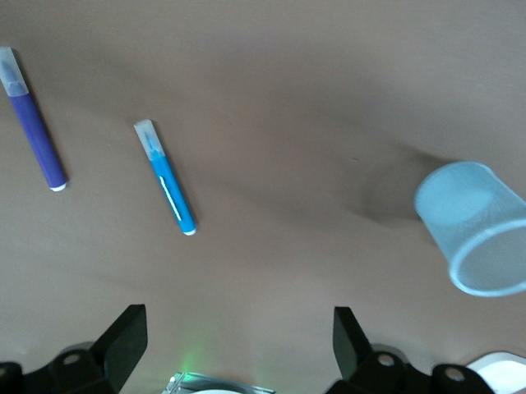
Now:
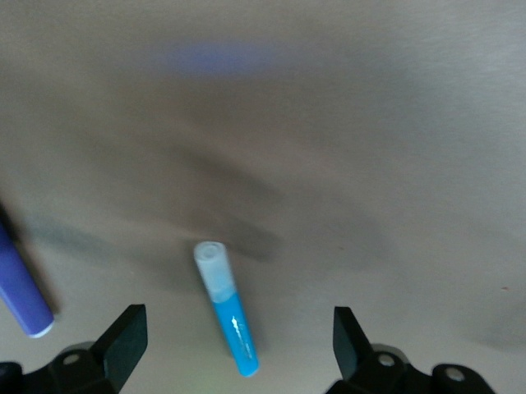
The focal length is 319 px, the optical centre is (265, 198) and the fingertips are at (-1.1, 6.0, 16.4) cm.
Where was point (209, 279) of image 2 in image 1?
[145, 142]
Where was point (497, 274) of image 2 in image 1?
[344, 146]
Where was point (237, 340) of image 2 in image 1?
[169, 196]
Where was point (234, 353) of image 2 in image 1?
[171, 208]
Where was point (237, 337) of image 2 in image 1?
[168, 194]
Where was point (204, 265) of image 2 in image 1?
[140, 132]
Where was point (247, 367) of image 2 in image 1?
[185, 225]
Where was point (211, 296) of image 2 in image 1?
[147, 155]
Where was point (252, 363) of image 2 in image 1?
[189, 222]
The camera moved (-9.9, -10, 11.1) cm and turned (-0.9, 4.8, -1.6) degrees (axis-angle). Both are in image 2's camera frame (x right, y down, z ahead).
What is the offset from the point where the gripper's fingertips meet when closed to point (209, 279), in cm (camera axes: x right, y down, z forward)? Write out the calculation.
Match in image 1: (145, 142)
Lens distortion: small
Corrected for the turn = (145, 142) rotated by (0.9, -4.8, 1.6) degrees = (115, 131)
Shift in y = 131 - 279 = -148 px
Pixels from centre = 131 - 198 = -67 px
Depth = (focal length * move down - pixels from centre * move ahead) / shift = (319 * (-10) - (-67) * 11.1) / (-148) = (-3190 - (-743.7)) / (-148) = -2446.3 / (-148) = 16.5 cm
Right of the camera = (x - centre x) * depth / focal length = (209 - 265) * 16.5 / 319 = -2.9 cm
Down from the camera = (y - centre y) * depth / focal length = (279 - 198) * 16.5 / 319 = 4.2 cm
From the fingertips = (right, down, depth) - fingertips = (-2.9, 4.2, 16.5) - (-1.1, 6.0, 16.4) = (-1.8, -1.8, 0.1) cm
Between the fingers? maybe
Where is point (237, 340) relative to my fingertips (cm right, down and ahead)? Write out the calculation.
Match in image 1: (169, 196)
Lens distortion: small
Corrected for the turn = (169, 196) rotated by (0.9, -4.8, 1.6) degrees = (139, 188)
Shift in y = 188 - 340 = -152 px
Pixels from centre = 188 - 198 = -10 px
Depth = (focal length * move down - pixels from centre * move ahead) / shift = (319 * (-10) - (-10) * 11.1) / (-152) = (-3190 - (-111)) / (-152) = -3079 / (-152) = 20.3 cm
Right of the camera = (x - centre x) * depth / focal length = (237 - 265) * 20.3 / 319 = -1.8 cm
Down from the camera = (y - centre y) * depth / focal length = (340 - 198) * 20.3 / 319 = 9.0 cm
From the fingertips = (right, down, depth) - fingertips = (-1.8, 9.0, 20.3) - (-1.1, 6.0, 16.4) = (-0.7, 3.0, 3.9) cm
Between the fingers? no
